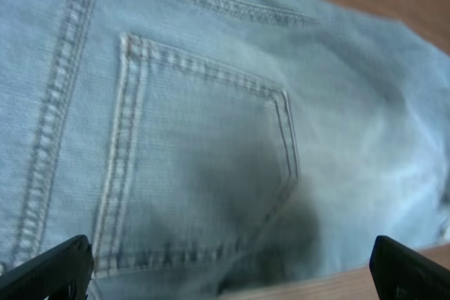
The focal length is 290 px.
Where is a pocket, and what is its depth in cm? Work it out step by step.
Location: (201, 175)
Edge pixels: (187, 264), (216, 62)
Apparent span = √((216 - 187)² + (264 - 62)²) = 204 px
True span ≈ 13.1 cm
Depth = focal length × true span / apparent span = 290 × 13.1 / 204 = 18.6 cm
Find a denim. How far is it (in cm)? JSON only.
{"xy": [228, 129], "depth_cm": 19.0}
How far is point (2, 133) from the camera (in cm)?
13.1
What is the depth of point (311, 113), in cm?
22.5
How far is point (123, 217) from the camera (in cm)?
16.6
